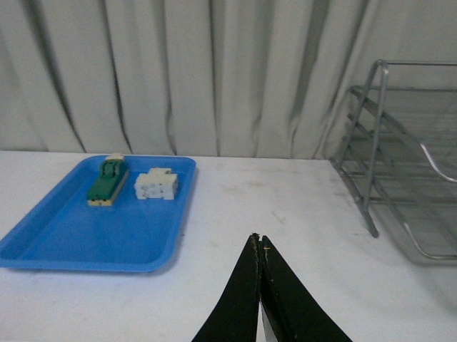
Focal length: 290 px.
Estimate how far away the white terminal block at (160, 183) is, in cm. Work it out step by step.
True size ≈ 8.2 cm
Opposite edges: (135, 183), (177, 183)
Apparent size = 177 − 135 = 42 px
Depth = focal length × true size / apparent size = 290 × 8.2 / 42 = 56.6 cm
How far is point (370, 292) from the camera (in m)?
0.40
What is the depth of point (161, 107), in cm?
64.0
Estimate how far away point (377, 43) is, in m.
0.56
